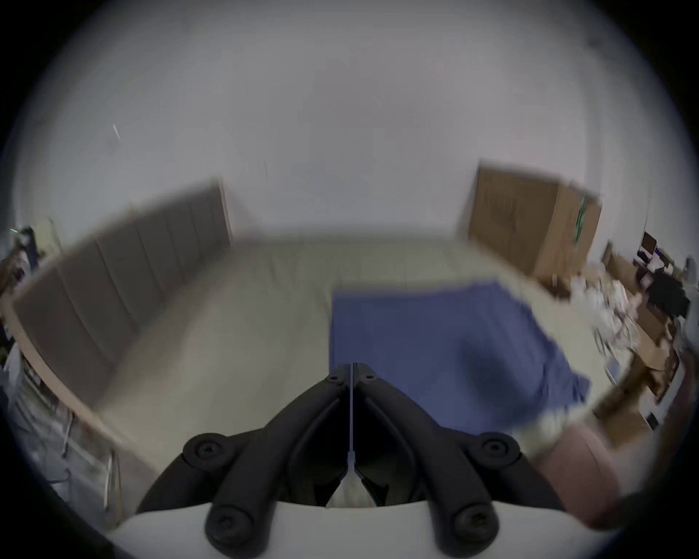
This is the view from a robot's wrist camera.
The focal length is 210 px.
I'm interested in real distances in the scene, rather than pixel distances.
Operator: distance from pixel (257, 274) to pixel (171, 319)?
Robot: 13.3in
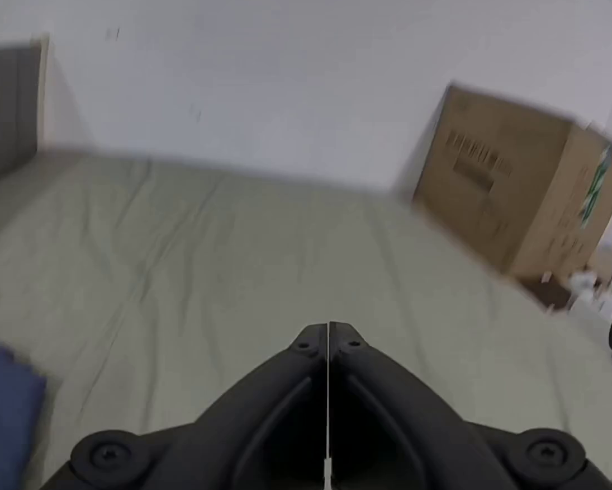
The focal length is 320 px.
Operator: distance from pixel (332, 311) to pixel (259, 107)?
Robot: 29.4in
